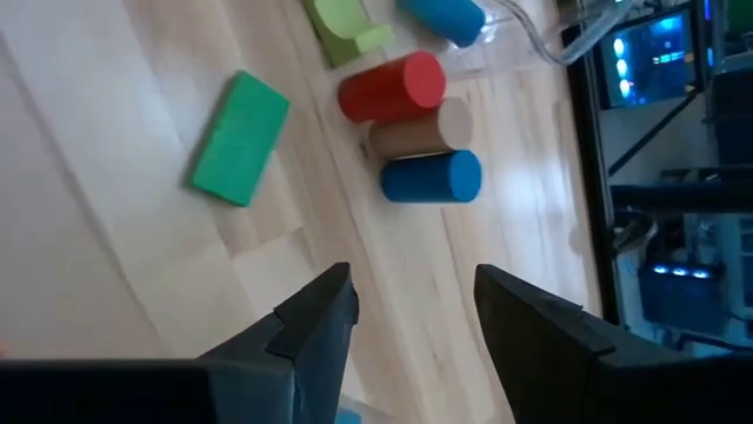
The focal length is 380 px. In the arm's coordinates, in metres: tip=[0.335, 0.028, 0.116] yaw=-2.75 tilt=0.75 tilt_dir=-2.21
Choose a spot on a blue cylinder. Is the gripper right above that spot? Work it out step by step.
Blue cylinder: at (438, 178)
Going straight down, the gripper lands at: (260, 247)
Error right in the picture ≈ 0.085 m
Error up in the picture ≈ 0.038 m
Picture right, in the arm's axes = (cos(yaw), sin(yaw)) = (cos(-2.75), sin(-2.75)) = (-0.924, -0.382)
Picture up, in the arm's axes = (-sin(yaw), cos(yaw)) = (0.382, -0.924)
Move = error right * picture right + error up * picture up = 0.085 * (-0.924, -0.382) + 0.038 * (0.382, -0.924) = (-0.064, -0.068) m
New position = tip + move = (0.335, 0.028) + (-0.064, -0.068) = (0.271, -0.040) m
Length of the move = sqrt((-0.064)^2 + (-0.068)^2) = 0.093 m
Lined up (within 0.02 m)? 0.093 >= 0.02, so no
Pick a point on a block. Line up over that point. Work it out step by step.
Block: at (252, 116)
Going straight down, the gripper lands at: (260, 247)
Error right in the picture ≈ -0.010 m
Error up in the picture ≈ 0.066 m
Picture right, in the arm's axes = (cos(yaw), sin(yaw)) = (cos(-2.75), sin(-2.75)) = (-0.924, -0.382)
Picture up, in the arm's axes = (-sin(yaw), cos(yaw)) = (0.382, -0.924)
Move = error right * picture right + error up * picture up = -0.010 * (-0.924, -0.382) + 0.066 * (0.382, -0.924) = (0.034, -0.057) m
New position = tip + move = (0.335, 0.028) + (0.034, -0.057) = (0.369, -0.029) m
Length of the move = sqrt(0.034^2 + (-0.057)^2) = 0.066 m
Already lined up (within 0.02 m)? 0.066 >= 0.02, so no
